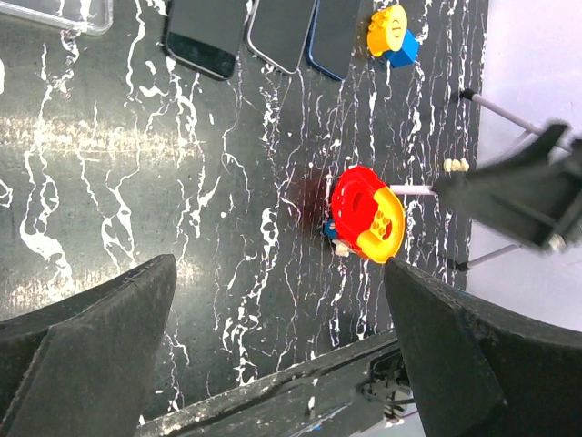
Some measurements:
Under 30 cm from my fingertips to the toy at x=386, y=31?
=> no
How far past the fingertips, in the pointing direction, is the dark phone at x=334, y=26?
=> 0.383 m.
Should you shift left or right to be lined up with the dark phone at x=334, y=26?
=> For the dark phone at x=334, y=26, it's right.
